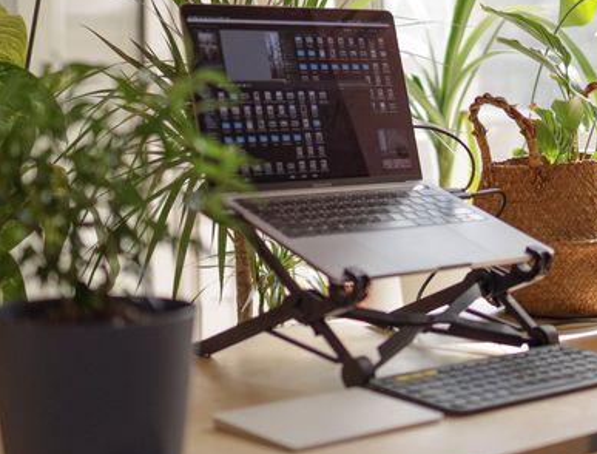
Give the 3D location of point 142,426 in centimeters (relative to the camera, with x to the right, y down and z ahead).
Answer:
(-11, 15, 98)

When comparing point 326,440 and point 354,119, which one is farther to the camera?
point 354,119

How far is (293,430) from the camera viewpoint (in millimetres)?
1208

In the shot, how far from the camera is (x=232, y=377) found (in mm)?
1476

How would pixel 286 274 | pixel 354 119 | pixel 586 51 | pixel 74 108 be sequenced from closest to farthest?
pixel 74 108, pixel 286 274, pixel 354 119, pixel 586 51

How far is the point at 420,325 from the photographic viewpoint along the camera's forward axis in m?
1.51

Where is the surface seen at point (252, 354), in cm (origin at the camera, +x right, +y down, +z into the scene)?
(-6, 15, 161)

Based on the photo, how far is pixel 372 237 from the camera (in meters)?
1.54

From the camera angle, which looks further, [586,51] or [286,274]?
[586,51]

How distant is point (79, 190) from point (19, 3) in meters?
2.61

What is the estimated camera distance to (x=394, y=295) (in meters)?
2.94

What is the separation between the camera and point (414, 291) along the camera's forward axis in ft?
8.58

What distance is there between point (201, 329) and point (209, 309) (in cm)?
15

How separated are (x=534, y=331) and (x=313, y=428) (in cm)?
45

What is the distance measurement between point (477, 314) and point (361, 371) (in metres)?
0.34

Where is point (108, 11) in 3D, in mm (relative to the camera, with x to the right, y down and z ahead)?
(-519, -588, 3604)

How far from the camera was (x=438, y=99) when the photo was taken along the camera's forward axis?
2698 millimetres

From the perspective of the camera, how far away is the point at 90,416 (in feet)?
3.15

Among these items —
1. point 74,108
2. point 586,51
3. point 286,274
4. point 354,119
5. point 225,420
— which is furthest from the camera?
point 586,51

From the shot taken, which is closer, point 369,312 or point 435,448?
point 435,448

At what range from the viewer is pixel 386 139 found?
175 cm

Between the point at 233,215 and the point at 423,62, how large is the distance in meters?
1.60

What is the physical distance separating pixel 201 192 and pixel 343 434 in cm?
28
